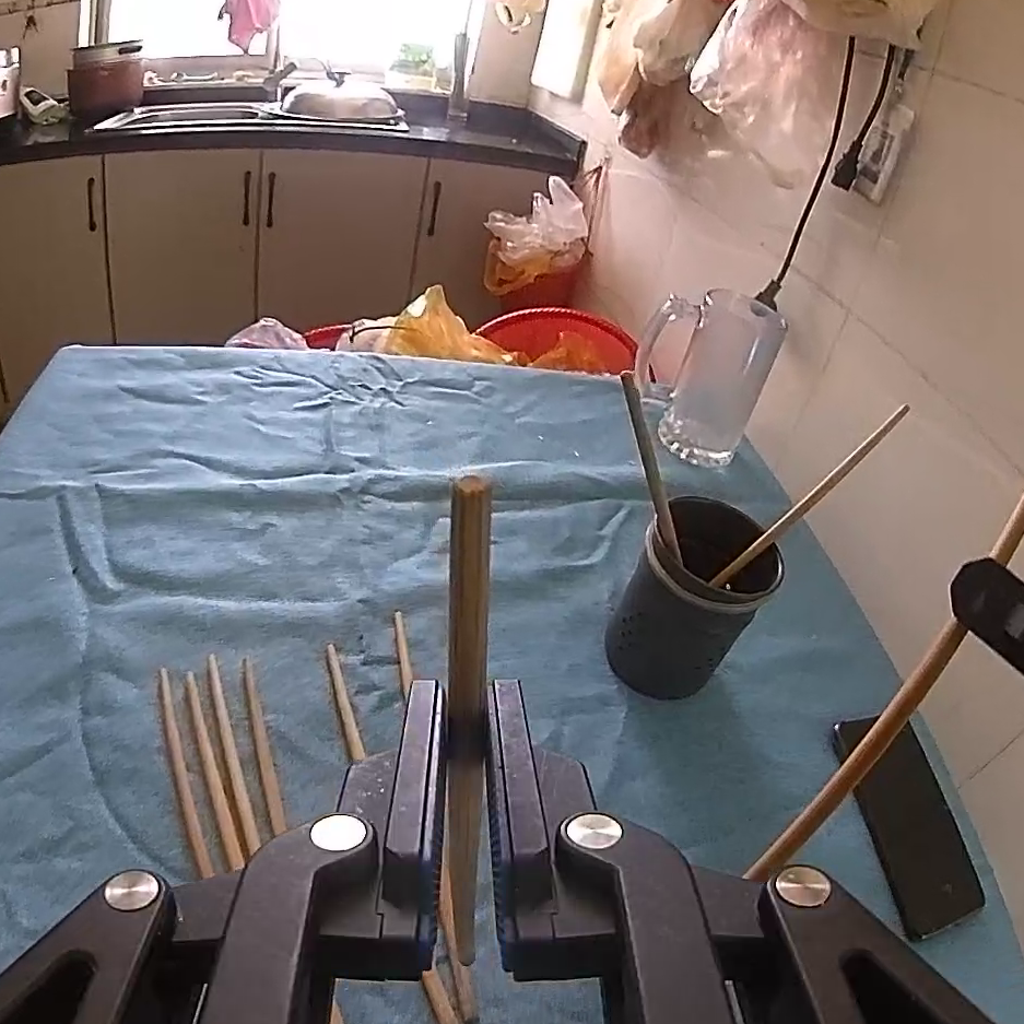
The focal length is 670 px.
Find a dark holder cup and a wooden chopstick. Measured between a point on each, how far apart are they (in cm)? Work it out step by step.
Dark holder cup: pixel (674, 628), depth ~ 35.4 cm
Wooden chopstick: pixel (468, 989), depth ~ 24.4 cm
Difference across the image ~ 18.5 cm
Depth difference = 35.4 - 24.4 = 11.0 cm
Total distance = sqrt(difference across the image**2 + depth difference**2) = sqrt(18.5**2 + 11.0**2) = 21.5 cm
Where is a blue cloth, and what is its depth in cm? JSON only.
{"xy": [164, 505], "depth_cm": 43.6}
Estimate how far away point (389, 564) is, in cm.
43.8
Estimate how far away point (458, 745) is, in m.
0.12
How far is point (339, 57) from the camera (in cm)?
157.7
